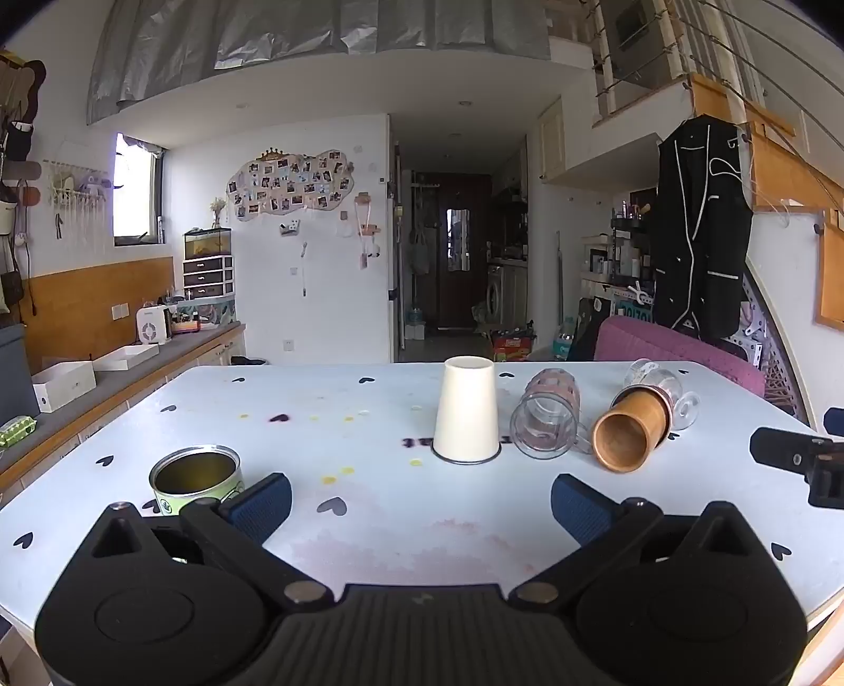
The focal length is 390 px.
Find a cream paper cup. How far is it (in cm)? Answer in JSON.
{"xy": [466, 412], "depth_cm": 41.4}
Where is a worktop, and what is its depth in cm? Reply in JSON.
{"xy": [338, 380], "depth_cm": 69.3}
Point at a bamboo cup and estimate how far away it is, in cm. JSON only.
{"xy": [631, 433], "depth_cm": 41.2}
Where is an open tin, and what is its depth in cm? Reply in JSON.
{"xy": [195, 478], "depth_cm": 27.2}
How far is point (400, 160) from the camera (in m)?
3.478
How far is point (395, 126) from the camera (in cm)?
248.7
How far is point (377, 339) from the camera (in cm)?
269.9
